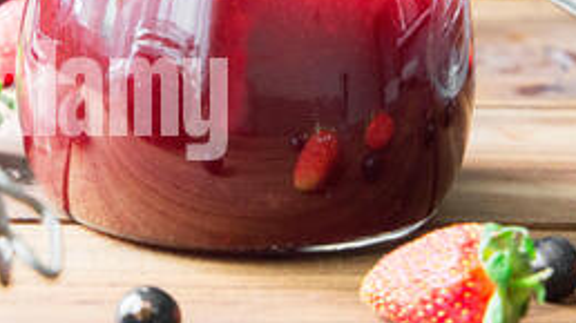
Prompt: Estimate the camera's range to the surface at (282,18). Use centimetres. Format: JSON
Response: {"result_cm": 48.1}

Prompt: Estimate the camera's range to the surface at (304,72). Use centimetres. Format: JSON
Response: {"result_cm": 48.3}

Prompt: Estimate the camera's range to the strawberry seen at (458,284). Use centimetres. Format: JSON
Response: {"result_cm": 45.6}

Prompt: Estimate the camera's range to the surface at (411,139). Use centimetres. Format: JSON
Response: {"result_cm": 49.7}

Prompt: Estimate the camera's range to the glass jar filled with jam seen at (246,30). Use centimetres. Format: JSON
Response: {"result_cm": 48.2}

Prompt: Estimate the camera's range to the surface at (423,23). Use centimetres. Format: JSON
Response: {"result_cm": 49.5}

